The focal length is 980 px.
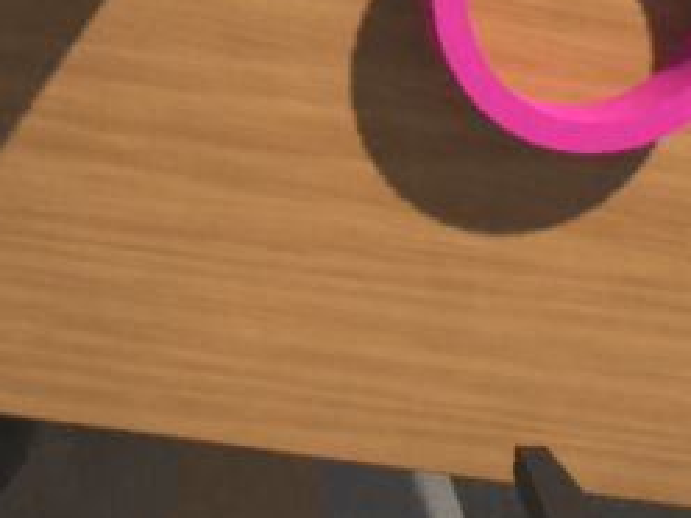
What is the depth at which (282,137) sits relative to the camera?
0.289 m

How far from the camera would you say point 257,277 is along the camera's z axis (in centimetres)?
30.3

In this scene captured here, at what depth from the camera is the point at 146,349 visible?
30.9cm

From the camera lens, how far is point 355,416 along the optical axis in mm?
324

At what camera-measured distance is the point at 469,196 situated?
0.986 feet

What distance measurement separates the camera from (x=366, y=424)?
1.066 feet
